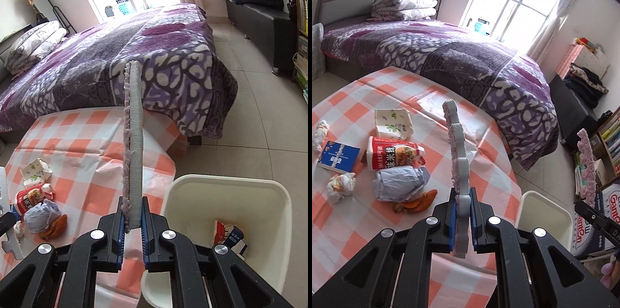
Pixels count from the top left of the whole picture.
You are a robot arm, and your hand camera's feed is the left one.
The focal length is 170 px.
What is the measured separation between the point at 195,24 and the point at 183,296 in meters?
0.759

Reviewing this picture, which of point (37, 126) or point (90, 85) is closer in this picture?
point (90, 85)

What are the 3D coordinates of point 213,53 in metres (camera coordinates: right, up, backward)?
(0.176, 0.282, -0.395)

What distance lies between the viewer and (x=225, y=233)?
1.256ft

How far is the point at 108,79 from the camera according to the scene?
444 millimetres

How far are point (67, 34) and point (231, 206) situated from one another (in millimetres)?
2974

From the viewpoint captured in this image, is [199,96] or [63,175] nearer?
[63,175]

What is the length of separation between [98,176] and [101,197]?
44 millimetres

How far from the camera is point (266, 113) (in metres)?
0.637

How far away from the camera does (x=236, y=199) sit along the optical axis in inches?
11.53

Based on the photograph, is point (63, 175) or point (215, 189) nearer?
point (215, 189)

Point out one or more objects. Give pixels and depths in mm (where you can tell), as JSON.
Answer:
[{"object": "white bin", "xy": [282, 217]}, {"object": "red packet", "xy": [222, 233], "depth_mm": 386}]

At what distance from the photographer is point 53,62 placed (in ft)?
2.683

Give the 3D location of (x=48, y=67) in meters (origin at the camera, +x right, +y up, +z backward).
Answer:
(-0.595, 0.521, -0.756)

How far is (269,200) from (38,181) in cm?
49.6

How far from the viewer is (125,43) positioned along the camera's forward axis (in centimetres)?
53.2

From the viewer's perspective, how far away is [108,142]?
36.9 centimetres

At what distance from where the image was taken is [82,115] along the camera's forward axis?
18.47 inches
